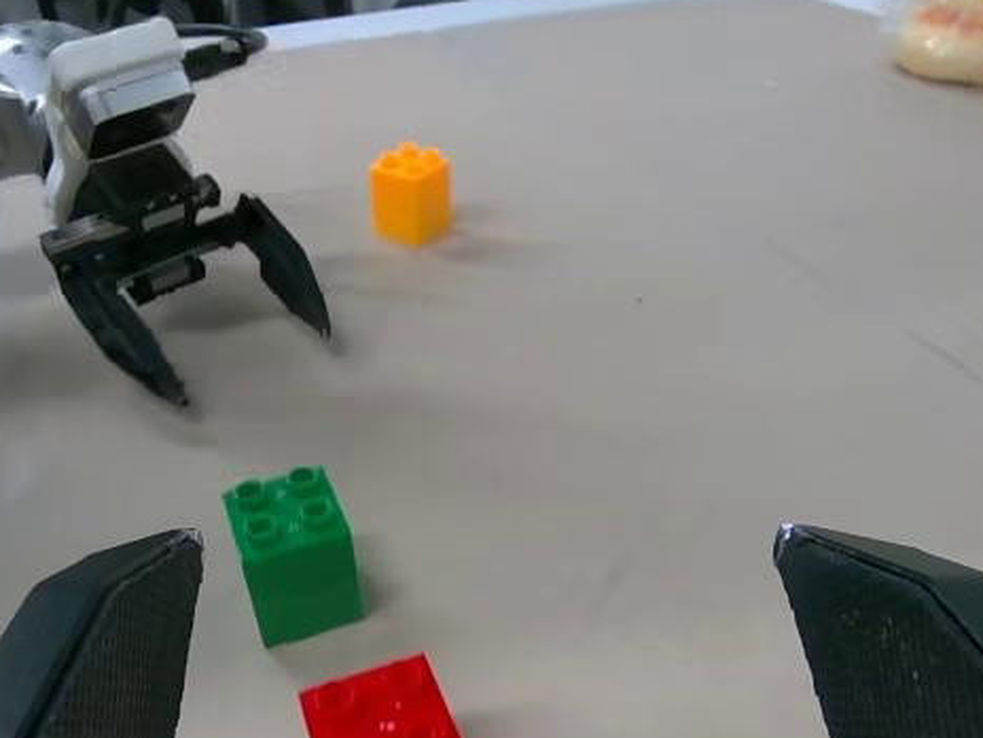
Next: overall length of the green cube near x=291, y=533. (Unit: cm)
4.5 cm.
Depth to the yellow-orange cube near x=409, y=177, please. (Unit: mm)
415 mm.
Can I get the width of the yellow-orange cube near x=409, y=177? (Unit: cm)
4.0 cm.
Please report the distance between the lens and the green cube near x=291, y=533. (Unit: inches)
8.7 in.
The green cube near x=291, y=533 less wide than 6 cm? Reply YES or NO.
YES.
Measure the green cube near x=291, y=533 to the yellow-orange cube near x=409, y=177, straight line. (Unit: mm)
254 mm.
